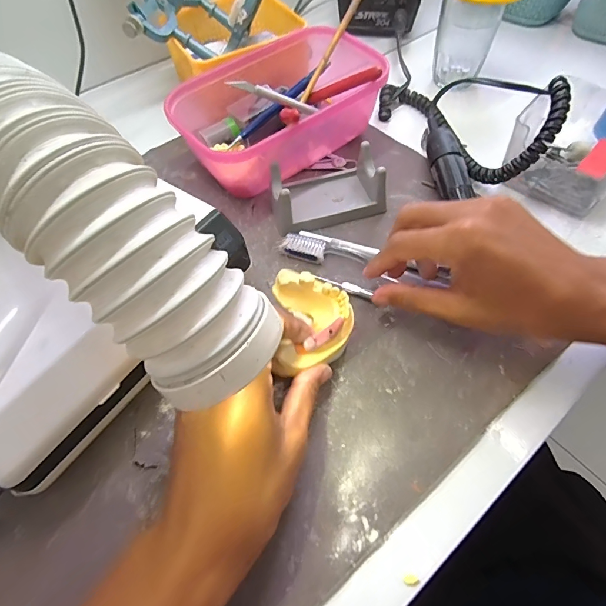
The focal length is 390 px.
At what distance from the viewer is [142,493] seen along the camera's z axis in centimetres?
23.1

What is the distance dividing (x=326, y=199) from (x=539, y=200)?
7.56 inches

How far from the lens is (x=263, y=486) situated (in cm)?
18.8

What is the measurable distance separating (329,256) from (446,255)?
0.390 ft

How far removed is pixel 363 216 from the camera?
344mm

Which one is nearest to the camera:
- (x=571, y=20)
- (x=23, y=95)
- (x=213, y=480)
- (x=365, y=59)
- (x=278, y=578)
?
(x=23, y=95)

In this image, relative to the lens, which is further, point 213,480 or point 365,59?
point 365,59

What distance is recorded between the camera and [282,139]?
322 millimetres

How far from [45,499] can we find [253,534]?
0.459 ft

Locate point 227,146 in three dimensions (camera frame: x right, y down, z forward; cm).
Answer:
(-7.1, -14.6, 36.6)

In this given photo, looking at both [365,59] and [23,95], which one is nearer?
[23,95]

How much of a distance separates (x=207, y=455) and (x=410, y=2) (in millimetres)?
570

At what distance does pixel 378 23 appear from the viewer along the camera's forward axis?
51.3 cm

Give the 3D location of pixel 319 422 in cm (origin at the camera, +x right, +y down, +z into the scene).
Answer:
(1.1, 7.6, 25.1)

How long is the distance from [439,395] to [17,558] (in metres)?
0.263

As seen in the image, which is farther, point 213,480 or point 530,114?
point 530,114

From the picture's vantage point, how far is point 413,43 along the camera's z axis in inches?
20.13

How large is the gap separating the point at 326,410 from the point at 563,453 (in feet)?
3.253

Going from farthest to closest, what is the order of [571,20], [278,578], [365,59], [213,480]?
[571,20] → [365,59] → [278,578] → [213,480]

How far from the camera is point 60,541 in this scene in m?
0.221

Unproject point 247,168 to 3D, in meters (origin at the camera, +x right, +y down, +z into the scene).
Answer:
(-0.048, -0.117, 0.342)

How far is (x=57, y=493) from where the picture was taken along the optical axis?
0.771 feet

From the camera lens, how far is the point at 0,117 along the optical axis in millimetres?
131
